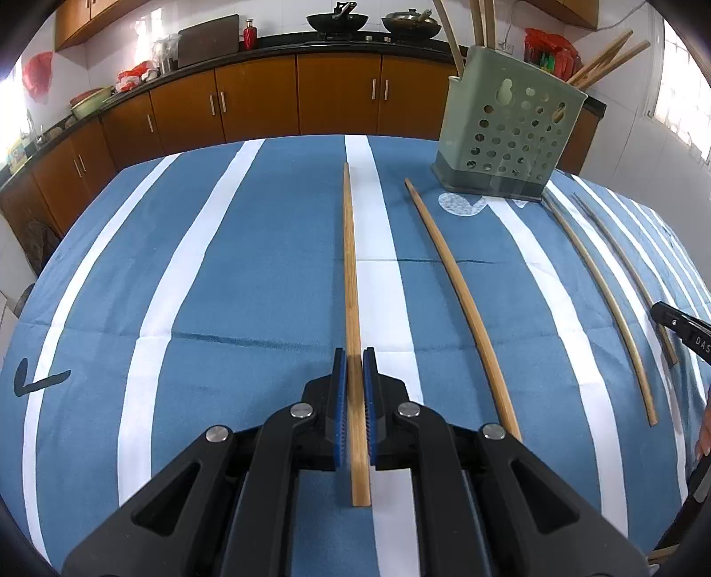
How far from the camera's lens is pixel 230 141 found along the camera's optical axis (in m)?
1.12

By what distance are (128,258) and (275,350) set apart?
16.1 cm

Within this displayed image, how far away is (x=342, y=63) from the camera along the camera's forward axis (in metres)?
0.91

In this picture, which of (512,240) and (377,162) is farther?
(377,162)

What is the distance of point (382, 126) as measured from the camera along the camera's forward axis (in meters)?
1.18

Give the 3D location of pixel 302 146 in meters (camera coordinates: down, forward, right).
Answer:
(-0.168, 0.290, -0.061)

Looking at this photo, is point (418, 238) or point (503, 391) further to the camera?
point (418, 238)

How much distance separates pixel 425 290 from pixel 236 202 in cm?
17.2

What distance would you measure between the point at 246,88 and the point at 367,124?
2.011 feet

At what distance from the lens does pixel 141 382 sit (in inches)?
4.29

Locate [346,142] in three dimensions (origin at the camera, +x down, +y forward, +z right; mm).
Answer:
(-178, 300, -10)

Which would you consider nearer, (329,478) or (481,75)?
(329,478)

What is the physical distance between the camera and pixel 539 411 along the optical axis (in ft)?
0.36

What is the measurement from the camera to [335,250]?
0.18 meters

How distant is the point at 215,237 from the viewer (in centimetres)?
18.3

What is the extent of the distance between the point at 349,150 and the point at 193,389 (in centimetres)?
27.8

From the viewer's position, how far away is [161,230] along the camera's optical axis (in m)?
0.19
